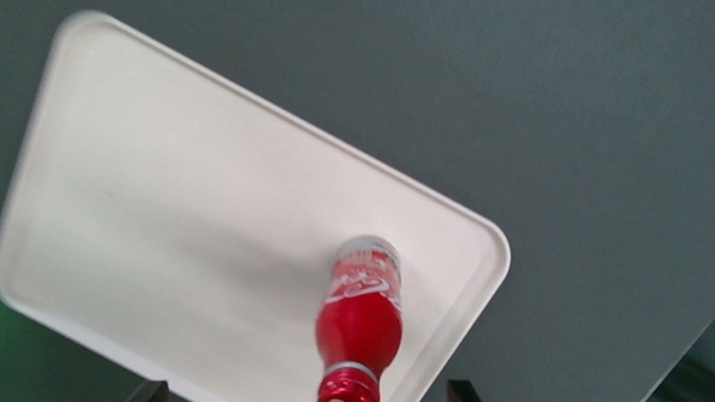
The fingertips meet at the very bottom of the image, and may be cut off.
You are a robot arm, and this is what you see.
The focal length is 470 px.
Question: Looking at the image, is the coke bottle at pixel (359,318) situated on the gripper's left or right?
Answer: right

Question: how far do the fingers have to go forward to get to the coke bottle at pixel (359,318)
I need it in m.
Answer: 0.085 m

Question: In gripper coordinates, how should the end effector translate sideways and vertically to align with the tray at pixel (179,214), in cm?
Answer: 11.3 cm to the left, 3.6 cm up

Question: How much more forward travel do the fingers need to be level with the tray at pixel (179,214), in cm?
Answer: 22.2 cm

